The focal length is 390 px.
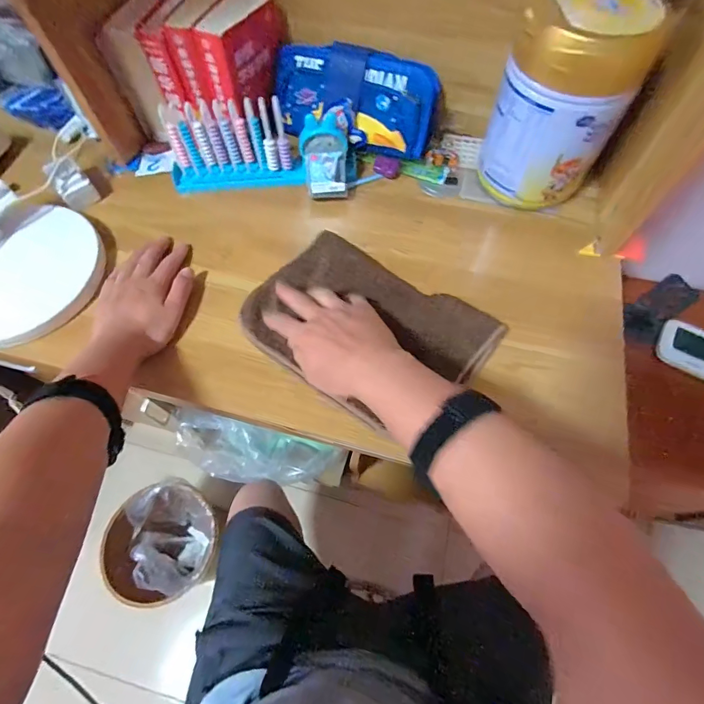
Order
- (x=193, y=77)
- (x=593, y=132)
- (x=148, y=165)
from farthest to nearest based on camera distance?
1. (x=148, y=165)
2. (x=193, y=77)
3. (x=593, y=132)

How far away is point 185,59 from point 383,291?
35.9 centimetres

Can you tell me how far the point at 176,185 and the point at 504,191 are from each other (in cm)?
42.4

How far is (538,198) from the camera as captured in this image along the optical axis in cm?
47.7

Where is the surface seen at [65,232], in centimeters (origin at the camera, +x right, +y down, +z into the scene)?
(-38.7, -16.1, 53.2)

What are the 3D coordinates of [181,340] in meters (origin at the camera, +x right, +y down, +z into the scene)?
(-0.186, -0.013, 0.430)

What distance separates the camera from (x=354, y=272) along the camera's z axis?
1.500 ft

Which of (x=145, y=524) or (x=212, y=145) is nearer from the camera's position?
(x=212, y=145)

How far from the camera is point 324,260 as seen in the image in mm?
468

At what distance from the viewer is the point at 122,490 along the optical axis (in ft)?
2.71

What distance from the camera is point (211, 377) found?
441 millimetres

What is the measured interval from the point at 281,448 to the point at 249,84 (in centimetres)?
58.7

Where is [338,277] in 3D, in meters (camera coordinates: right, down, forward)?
(-0.015, -0.085, 0.455)

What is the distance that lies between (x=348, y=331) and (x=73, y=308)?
0.33 m

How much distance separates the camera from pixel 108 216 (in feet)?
1.67

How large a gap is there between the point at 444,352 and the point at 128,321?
1.053ft

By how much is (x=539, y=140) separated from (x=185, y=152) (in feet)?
1.37

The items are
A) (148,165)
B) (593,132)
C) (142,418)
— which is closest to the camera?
(593,132)

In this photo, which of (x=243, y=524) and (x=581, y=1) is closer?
(x=581, y=1)

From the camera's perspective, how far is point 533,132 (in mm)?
410

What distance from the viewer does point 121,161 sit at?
0.56 meters

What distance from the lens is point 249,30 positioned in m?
0.46

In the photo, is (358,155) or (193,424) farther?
(193,424)
